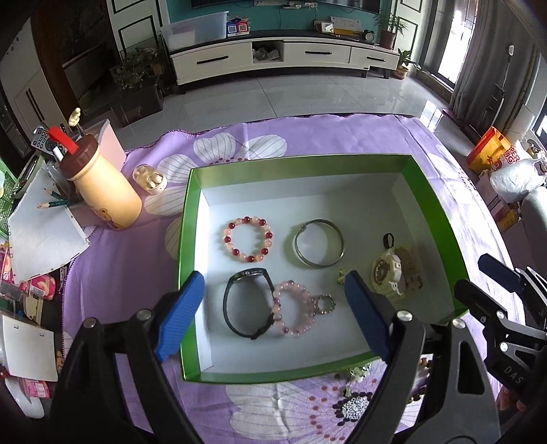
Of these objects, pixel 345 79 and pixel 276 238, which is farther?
pixel 345 79

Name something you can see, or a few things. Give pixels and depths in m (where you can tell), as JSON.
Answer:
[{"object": "pink bead bracelet", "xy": [295, 313]}, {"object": "purple flowered cloth", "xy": [130, 266], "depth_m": 0.228}, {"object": "metal bangle", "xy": [319, 243]}, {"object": "green box", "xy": [191, 218], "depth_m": 0.202}, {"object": "black band", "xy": [247, 302]}, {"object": "small ring", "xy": [325, 304]}]

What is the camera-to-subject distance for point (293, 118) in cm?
38.4

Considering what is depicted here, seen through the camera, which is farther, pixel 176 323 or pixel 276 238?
pixel 276 238

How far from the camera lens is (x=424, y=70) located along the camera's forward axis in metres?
1.65

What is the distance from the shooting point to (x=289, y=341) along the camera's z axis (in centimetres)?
18.7

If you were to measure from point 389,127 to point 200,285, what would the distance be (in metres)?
0.46

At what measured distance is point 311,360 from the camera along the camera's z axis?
6.91 inches

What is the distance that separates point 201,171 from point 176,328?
0.17m

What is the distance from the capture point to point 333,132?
0.36 metres

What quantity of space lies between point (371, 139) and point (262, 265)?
31.2 cm

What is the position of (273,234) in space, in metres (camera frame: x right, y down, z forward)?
(0.000, 0.021, 0.252)

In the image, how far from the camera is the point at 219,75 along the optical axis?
135.2 centimetres

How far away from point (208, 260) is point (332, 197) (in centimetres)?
18.0

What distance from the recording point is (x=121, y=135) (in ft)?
3.83

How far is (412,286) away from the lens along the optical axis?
0.20 metres

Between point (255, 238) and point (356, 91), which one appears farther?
point (356, 91)

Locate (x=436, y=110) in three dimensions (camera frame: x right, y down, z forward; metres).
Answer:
(1.610, -1.050, 1.402)
